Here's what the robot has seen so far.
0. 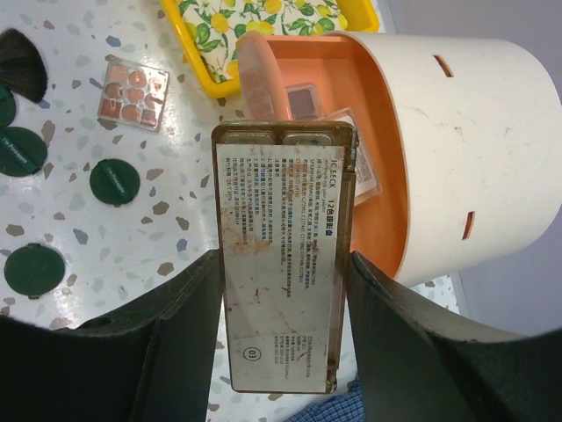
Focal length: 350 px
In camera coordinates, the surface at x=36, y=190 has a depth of 0.36 m.
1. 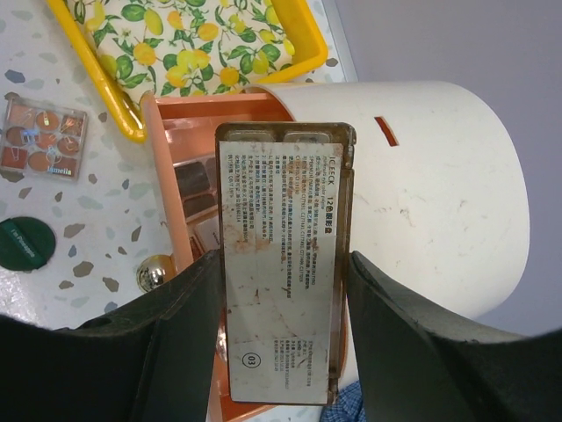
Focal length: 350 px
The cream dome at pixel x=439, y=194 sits 0.21 m from the camera.
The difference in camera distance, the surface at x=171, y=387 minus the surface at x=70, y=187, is -0.27 m.
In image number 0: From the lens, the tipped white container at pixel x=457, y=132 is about 0.23 m away.
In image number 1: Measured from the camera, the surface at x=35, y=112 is 0.33 m away.
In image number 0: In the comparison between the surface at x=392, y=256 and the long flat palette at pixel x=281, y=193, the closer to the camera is the long flat palette at pixel x=281, y=193.
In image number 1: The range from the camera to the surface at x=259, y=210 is 0.13 m.
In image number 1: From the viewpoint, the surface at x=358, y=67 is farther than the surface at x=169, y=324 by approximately 0.41 m.
